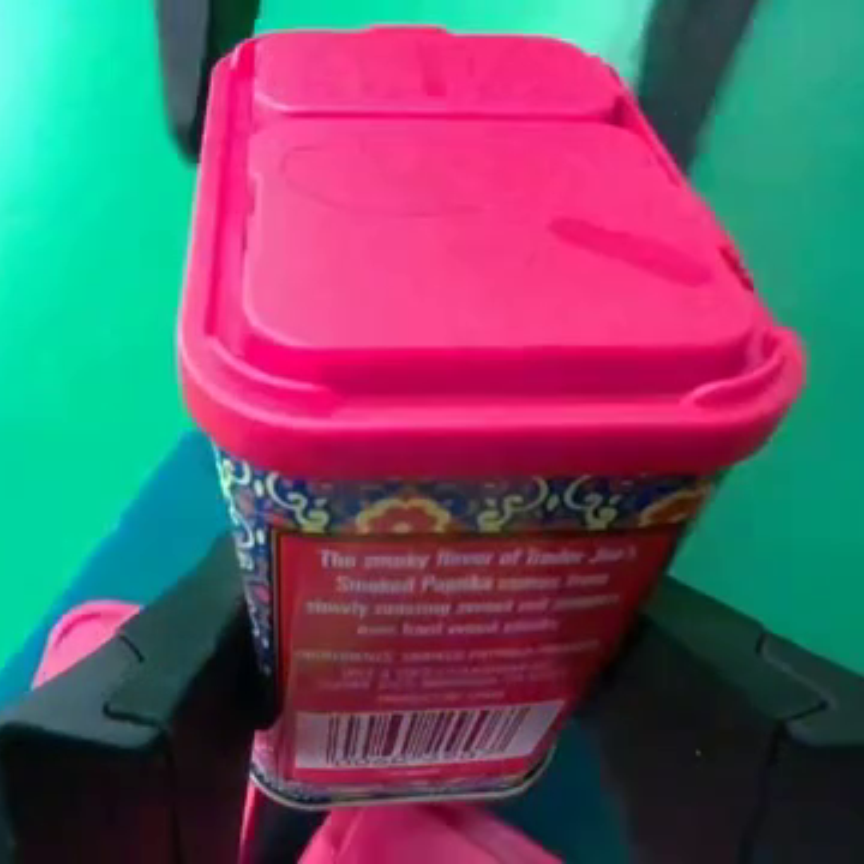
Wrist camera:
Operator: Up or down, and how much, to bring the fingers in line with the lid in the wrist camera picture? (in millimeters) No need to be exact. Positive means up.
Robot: 45
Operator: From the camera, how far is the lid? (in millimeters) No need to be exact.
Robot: 54
